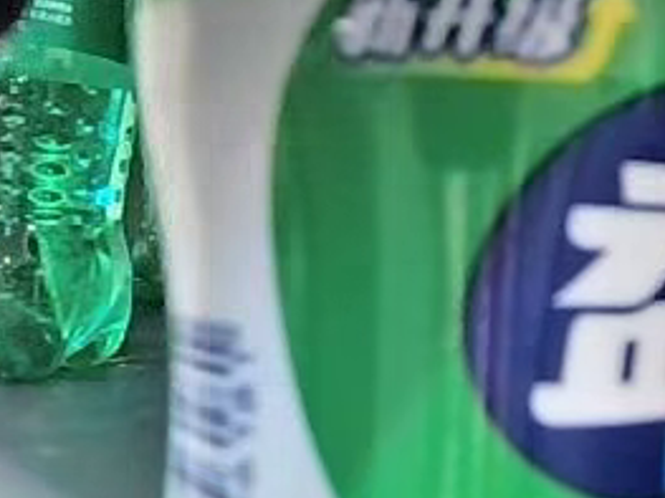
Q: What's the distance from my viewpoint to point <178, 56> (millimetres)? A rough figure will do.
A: 60 millimetres
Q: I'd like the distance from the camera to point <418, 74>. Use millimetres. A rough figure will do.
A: 51 millimetres
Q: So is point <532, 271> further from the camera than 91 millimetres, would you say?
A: Nope
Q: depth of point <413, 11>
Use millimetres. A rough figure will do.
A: 51 millimetres
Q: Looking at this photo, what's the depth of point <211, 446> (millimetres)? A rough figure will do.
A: 61 millimetres
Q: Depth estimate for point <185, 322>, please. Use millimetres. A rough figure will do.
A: 62 millimetres
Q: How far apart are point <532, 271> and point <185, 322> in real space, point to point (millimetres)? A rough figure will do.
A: 26 millimetres
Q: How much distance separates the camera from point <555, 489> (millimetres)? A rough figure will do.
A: 56 millimetres
